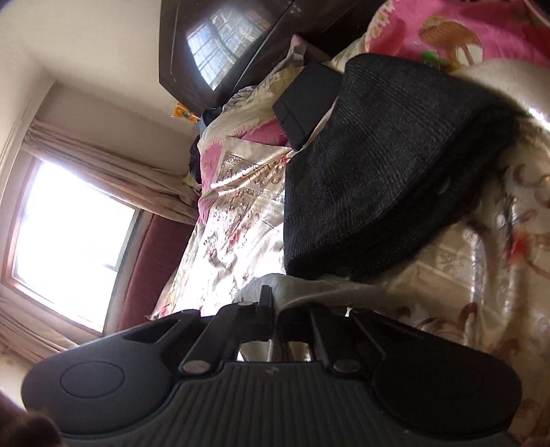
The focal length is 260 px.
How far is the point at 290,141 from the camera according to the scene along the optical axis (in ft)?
1.44

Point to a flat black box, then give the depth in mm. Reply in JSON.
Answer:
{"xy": [304, 102], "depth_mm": 450}

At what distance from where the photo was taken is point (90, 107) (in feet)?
5.87

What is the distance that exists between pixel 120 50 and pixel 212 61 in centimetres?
92.0

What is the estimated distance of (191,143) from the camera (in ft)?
7.19

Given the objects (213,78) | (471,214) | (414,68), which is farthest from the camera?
(213,78)

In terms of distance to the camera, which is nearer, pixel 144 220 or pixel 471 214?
pixel 471 214

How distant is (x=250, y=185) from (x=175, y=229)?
1700mm

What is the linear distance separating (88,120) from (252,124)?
221.8 centimetres

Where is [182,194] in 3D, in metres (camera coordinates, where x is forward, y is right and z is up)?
(2.109, -0.785, 0.330)

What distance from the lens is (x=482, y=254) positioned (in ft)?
0.37

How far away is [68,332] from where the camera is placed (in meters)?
1.87

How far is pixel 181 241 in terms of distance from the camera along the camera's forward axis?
213.3cm

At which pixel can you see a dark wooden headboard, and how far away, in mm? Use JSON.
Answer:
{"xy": [220, 45], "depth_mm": 694}

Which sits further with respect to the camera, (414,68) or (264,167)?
(264,167)

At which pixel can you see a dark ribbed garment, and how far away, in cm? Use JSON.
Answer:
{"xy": [378, 179], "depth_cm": 19.1}

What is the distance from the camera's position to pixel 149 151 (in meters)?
2.06

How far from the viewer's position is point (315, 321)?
8.4 centimetres

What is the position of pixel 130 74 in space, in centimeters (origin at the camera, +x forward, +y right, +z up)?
(134.8, -100.6, 111.4)

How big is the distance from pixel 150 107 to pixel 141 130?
0.989 feet
